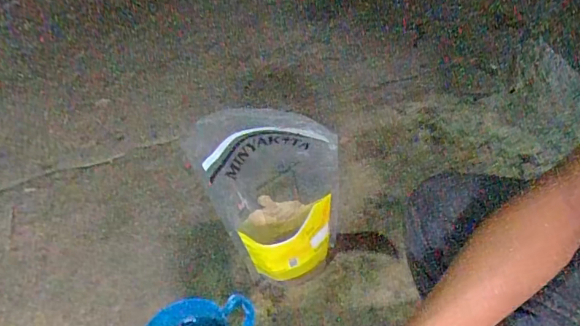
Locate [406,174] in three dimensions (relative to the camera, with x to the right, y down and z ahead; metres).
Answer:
(0.181, 0.017, 0.703)

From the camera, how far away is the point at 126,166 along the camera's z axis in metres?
0.767

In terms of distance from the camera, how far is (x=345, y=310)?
1.779ft

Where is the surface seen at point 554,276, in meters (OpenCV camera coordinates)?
(0.221, 0.095, 0.364)

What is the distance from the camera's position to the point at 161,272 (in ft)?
2.053

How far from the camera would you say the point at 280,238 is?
23.17 inches

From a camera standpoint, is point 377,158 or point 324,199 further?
point 377,158

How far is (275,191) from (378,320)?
0.191 m

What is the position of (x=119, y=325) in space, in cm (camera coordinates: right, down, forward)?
(-19.6, 19.1, 56.8)

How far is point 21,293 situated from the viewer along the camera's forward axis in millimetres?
619

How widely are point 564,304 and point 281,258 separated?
0.301m

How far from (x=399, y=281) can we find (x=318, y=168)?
177 mm

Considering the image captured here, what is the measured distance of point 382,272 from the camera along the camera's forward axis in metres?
0.573

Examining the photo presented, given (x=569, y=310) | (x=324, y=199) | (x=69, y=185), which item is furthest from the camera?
(x=69, y=185)

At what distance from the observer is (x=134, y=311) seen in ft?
1.912

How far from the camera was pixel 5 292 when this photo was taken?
0.624m

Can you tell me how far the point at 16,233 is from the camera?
695 millimetres

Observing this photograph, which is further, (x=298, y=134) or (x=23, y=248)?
(x=23, y=248)

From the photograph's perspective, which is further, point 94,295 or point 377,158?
point 377,158

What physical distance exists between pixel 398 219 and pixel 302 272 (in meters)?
0.166

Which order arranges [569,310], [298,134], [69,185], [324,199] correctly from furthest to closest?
[69,185] → [324,199] → [298,134] → [569,310]

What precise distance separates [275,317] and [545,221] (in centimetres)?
32.1

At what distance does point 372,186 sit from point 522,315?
1.066ft
